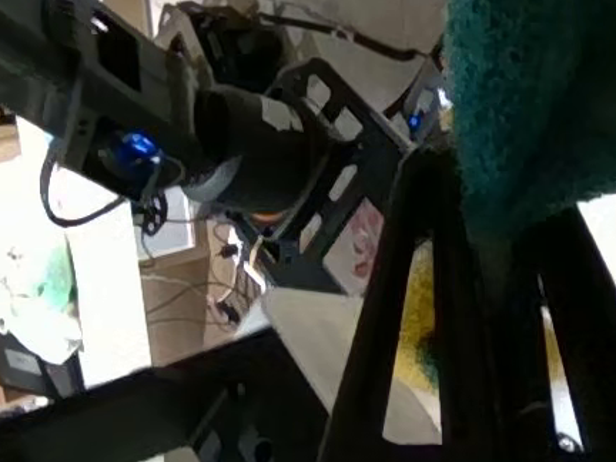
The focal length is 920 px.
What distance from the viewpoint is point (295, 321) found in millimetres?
347

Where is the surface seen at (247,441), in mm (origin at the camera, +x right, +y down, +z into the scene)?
(-20, 70, 311)

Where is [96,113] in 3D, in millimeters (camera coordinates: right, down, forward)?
(-119, -67, 527)

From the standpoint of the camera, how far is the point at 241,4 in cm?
283.0

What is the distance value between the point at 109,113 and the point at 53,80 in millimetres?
42

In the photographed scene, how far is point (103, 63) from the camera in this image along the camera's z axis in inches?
20.77

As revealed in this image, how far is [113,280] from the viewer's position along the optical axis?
5.009 ft

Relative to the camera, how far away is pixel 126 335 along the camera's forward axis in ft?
5.141

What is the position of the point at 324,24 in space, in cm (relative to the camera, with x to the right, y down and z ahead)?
(4.6, -55.0, 243.1)

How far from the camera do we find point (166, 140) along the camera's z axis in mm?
579

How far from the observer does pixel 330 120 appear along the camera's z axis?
679 mm

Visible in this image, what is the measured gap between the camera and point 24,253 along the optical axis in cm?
166.9

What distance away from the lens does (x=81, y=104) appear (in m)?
0.517
